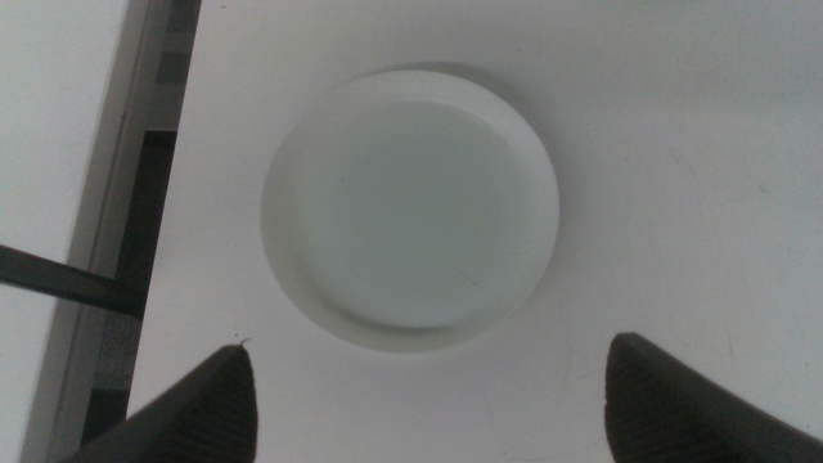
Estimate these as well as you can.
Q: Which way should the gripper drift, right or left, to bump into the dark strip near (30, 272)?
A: left
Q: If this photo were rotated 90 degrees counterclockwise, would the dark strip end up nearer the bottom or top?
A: bottom
